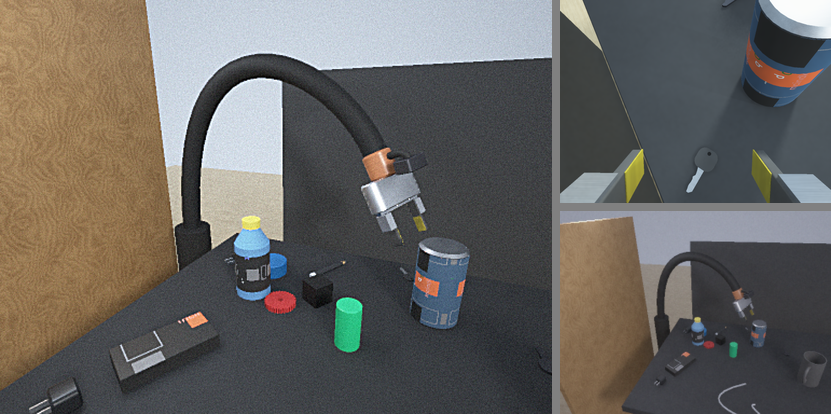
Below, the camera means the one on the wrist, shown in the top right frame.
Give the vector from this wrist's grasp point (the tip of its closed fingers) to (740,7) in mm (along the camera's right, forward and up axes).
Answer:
(62, 141, 169)

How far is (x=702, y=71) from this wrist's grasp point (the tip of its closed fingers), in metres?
0.14

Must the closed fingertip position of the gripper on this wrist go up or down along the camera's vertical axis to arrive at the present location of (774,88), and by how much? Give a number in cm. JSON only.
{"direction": "up", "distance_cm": 5.0}

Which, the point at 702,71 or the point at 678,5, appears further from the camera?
the point at 678,5

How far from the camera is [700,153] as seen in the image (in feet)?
0.65

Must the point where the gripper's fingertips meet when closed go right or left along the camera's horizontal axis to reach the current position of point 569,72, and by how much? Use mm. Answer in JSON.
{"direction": "left", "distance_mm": 549}

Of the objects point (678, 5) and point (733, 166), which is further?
point (678, 5)

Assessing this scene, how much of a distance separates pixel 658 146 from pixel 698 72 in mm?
102

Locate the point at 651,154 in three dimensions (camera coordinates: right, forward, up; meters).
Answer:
(-0.049, 0.207, -0.059)

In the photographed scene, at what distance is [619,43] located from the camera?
0.27 m

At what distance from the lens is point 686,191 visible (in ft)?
0.61

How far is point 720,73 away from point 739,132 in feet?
0.25

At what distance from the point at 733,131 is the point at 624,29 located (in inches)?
8.53

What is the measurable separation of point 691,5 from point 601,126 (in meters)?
0.73

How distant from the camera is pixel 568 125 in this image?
62.1 cm

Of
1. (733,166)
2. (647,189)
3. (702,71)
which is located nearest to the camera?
(733,166)

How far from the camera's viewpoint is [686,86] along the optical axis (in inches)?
9.03

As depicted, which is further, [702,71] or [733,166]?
[702,71]

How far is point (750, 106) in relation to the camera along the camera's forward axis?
0.21 m

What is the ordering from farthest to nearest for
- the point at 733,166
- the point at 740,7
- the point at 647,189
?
1. the point at 647,189
2. the point at 740,7
3. the point at 733,166

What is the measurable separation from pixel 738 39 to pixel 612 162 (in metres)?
0.72

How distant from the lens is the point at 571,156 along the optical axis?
1.830 feet

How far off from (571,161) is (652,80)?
48.5 cm

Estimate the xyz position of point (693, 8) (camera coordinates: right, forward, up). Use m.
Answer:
(-0.003, 0.270, 0.135)

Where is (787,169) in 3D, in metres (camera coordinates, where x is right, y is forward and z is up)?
(0.091, 0.183, -0.067)

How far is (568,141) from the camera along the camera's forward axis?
0.58 m

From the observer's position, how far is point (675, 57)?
0.25 metres
